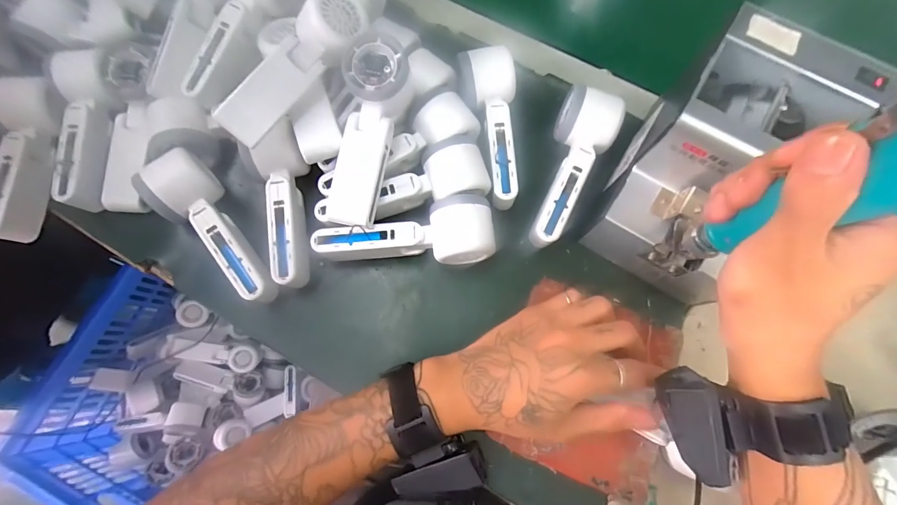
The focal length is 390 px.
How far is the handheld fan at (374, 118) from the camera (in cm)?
35.7
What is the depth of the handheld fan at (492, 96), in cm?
38.9
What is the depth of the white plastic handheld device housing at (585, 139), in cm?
36.8
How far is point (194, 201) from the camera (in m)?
0.328
